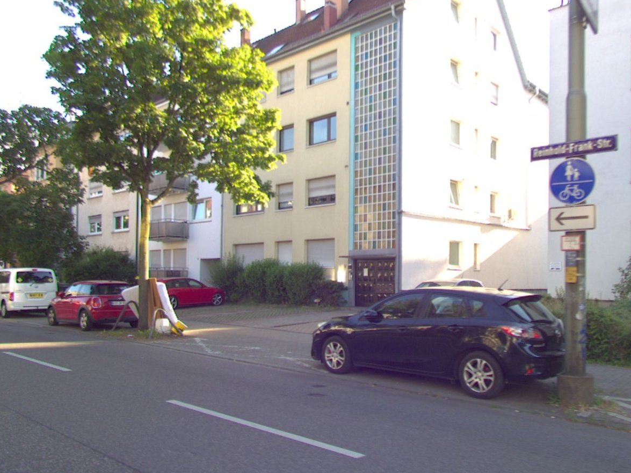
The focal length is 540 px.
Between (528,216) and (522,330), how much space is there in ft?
83.2

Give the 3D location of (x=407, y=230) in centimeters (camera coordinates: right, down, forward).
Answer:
(372, -24, 2138)

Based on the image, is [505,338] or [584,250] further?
[584,250]

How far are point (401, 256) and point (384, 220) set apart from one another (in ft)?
5.47

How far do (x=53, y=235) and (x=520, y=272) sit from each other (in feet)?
75.8

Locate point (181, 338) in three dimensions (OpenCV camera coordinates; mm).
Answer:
(-3428, 2552, 13849)

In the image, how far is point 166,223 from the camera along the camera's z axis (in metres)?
31.0

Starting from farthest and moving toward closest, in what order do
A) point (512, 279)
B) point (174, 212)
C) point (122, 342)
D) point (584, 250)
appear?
1. point (174, 212)
2. point (512, 279)
3. point (584, 250)
4. point (122, 342)

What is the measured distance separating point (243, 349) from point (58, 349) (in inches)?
149

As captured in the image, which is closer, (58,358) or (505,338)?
(505,338)

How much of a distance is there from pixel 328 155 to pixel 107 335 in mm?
12999

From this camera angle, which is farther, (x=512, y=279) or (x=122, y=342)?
(x=512, y=279)

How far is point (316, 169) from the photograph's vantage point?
2464 cm

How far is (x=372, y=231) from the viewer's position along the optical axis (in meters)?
22.3

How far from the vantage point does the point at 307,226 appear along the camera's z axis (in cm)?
2485

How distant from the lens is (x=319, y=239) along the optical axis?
958 inches

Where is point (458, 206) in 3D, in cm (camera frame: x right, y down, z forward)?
(669, -134, 2476)

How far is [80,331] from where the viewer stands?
15656 millimetres

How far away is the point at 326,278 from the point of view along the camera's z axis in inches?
936

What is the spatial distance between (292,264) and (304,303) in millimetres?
2494

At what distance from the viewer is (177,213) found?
33.1 m

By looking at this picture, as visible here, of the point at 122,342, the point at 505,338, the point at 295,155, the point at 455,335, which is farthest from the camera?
the point at 295,155

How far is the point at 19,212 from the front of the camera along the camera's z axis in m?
21.5
